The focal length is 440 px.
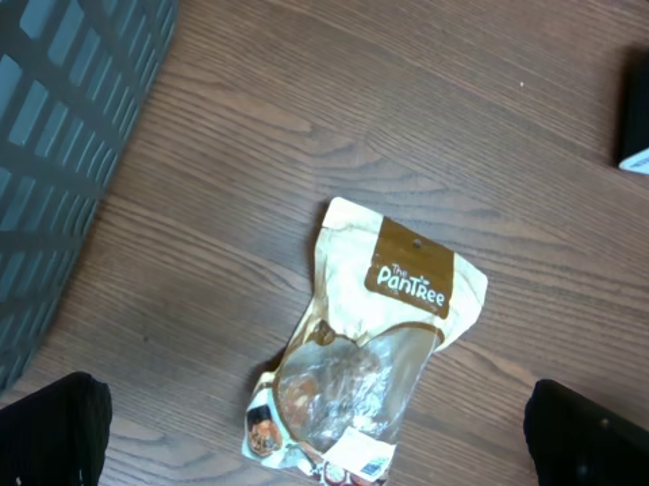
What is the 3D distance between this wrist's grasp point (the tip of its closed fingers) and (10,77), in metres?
0.16

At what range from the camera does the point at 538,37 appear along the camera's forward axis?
16.34 inches

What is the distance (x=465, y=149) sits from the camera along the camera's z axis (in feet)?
1.31

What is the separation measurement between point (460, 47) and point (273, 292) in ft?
0.91

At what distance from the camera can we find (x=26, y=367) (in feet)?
1.08

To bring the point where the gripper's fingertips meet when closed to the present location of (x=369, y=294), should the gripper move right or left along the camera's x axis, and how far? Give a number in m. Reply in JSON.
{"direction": "right", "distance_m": 0.037}

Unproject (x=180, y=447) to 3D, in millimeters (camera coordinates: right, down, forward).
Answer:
(-117, 166, 351)

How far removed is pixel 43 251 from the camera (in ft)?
0.85

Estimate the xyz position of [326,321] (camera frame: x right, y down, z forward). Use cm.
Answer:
(0.1, 6.5, 35.9)

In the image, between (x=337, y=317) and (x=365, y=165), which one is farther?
(x=365, y=165)

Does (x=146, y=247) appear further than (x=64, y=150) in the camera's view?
Yes

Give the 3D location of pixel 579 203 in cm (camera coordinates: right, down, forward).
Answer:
(23.9, -3.7, 41.5)

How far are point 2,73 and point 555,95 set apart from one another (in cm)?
43.0

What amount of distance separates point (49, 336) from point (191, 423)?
131mm

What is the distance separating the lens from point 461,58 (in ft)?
1.32

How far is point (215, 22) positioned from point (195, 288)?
22.5 centimetres

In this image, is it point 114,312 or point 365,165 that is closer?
point 114,312

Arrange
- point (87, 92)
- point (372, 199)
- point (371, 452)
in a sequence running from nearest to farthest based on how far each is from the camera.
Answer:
1. point (87, 92)
2. point (371, 452)
3. point (372, 199)

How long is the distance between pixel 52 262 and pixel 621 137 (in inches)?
19.61

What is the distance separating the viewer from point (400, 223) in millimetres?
386

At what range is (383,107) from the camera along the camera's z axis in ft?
1.27

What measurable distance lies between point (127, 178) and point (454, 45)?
311 millimetres

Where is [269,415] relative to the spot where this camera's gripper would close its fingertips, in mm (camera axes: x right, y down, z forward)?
(-39, 96, 235)

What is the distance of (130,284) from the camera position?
1.146 feet

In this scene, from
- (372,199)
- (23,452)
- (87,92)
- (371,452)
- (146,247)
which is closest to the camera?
(23,452)

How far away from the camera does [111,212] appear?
349 mm

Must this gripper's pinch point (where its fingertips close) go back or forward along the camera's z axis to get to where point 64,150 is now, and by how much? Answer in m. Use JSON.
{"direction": "forward", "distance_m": 0.133}
